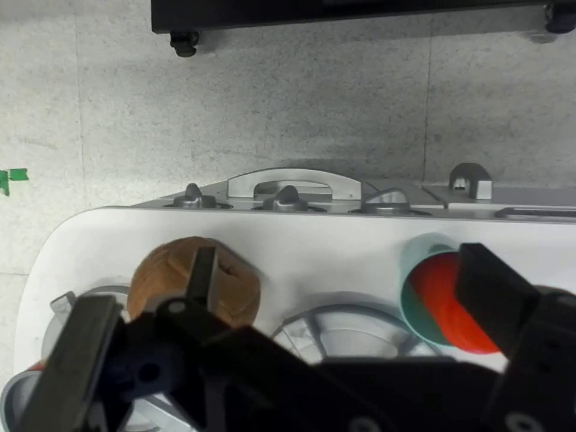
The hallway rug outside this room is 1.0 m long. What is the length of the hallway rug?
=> The hallway rug is 1.0 m long.
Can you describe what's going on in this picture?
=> A black gripper is held over a white and grey toy kitchen, with a brown rounded object on the left and a teal cup with something red-orange in it on the right.
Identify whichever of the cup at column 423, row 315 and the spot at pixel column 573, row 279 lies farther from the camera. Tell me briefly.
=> The spot at pixel column 573, row 279 is further away.
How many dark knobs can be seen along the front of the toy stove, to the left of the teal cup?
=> Three knobs
